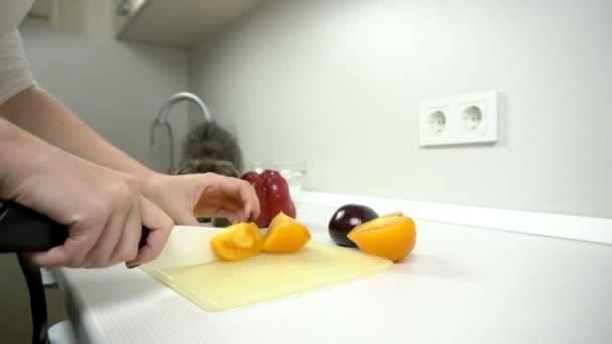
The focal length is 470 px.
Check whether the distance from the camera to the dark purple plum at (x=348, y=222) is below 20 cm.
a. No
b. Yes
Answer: a
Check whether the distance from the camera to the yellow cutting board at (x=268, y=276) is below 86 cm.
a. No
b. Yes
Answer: b
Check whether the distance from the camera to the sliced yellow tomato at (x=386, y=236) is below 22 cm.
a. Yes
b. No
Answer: b
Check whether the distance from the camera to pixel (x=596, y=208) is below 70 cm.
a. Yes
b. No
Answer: a
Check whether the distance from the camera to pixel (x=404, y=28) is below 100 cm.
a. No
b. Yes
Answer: b
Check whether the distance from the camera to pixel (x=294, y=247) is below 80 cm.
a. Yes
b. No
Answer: a
